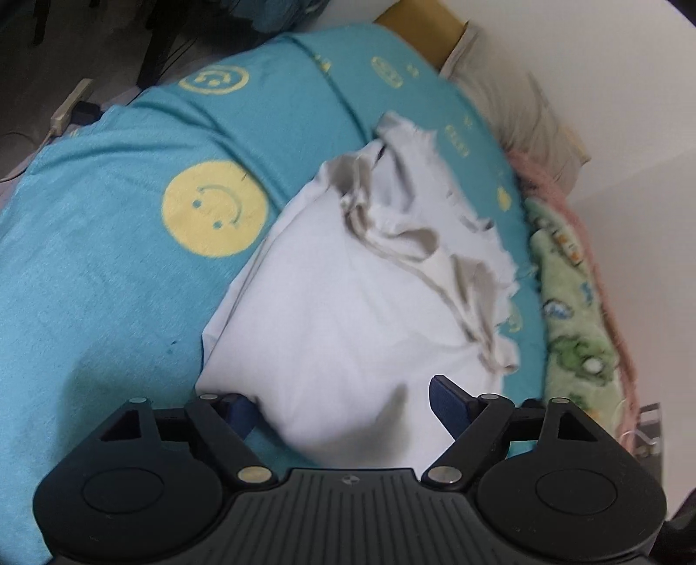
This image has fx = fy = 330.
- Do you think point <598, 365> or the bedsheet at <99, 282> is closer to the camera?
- The bedsheet at <99, 282>
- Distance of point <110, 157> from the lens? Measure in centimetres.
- 15.4 centimetres
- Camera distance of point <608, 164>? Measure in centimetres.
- 95.4 centimetres
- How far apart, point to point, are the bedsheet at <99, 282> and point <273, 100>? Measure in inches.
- 9.4 inches
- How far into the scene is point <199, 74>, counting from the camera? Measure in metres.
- 0.245 metres
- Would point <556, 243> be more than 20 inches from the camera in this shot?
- Yep
